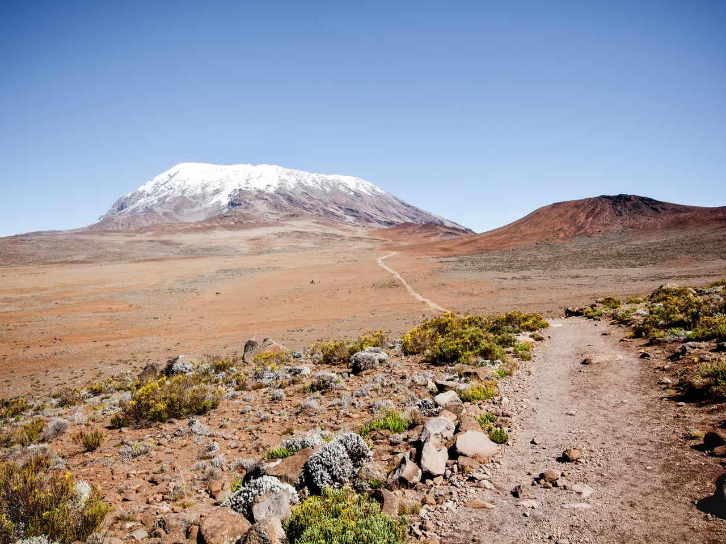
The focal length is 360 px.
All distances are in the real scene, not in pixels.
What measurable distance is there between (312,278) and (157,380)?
113 ft

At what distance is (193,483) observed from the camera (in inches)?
218

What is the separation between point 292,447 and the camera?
592 centimetres

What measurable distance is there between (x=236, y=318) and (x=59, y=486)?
75.2 ft

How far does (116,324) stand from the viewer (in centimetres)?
2607

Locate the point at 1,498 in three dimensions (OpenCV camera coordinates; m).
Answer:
(-4.32, 2.71, 4.35)

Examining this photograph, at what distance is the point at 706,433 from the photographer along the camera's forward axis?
501cm

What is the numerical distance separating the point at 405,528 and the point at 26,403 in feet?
45.3

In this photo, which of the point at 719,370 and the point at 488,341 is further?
the point at 488,341

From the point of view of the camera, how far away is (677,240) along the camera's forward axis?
49838 mm

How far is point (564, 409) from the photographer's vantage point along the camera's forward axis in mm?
6992

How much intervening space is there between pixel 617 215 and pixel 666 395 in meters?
78.9

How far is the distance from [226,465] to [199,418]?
8.74 ft

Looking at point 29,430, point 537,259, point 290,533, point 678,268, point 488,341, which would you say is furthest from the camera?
point 537,259

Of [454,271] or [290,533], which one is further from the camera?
[454,271]

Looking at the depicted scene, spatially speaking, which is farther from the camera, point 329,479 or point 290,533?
point 329,479

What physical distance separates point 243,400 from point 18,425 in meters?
5.70

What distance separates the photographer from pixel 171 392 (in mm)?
8824

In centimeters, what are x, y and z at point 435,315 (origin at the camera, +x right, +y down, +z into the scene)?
(465, 282, 2331)

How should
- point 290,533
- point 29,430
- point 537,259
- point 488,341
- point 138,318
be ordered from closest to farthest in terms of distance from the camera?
point 290,533
point 29,430
point 488,341
point 138,318
point 537,259

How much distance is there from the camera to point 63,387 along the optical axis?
1408 centimetres

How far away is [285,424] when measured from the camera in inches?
303

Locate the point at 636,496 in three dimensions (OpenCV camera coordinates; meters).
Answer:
(3.17, 2.62, 4.21)
